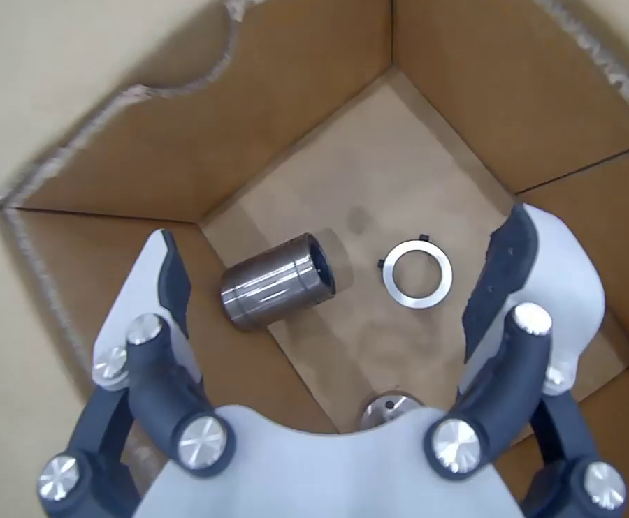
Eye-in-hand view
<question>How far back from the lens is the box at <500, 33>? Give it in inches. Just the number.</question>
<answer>5.2</answer>
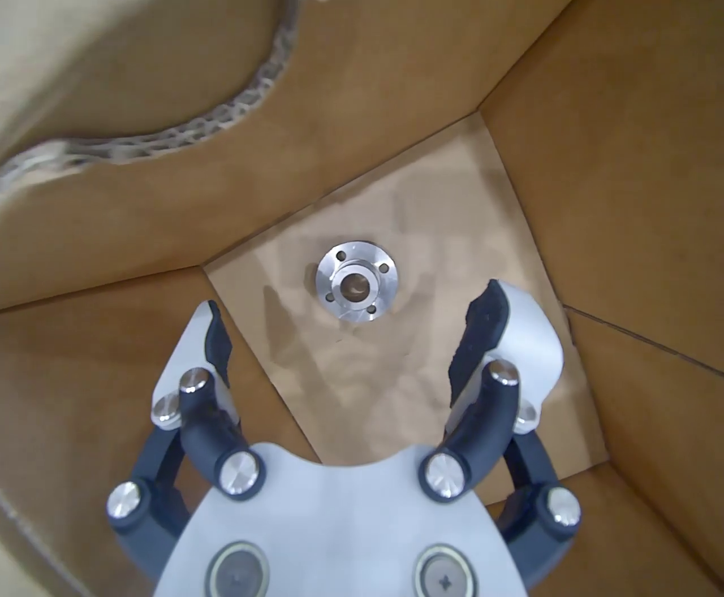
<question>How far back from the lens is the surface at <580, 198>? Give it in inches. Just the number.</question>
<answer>5.0</answer>
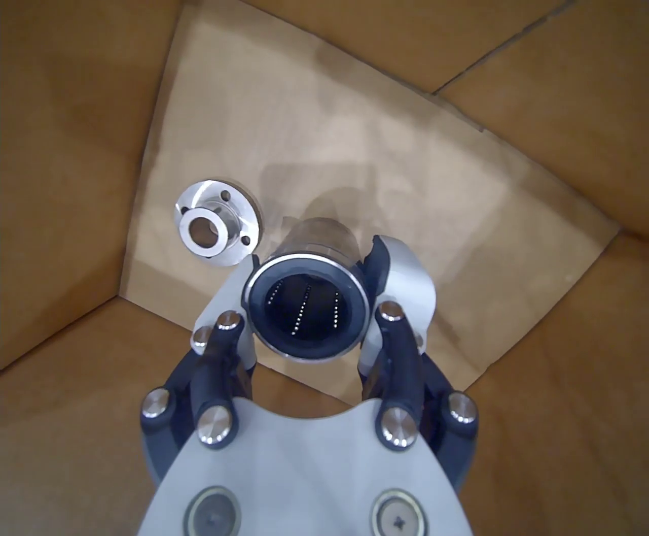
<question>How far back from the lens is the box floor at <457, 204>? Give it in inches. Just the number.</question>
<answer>5.5</answer>
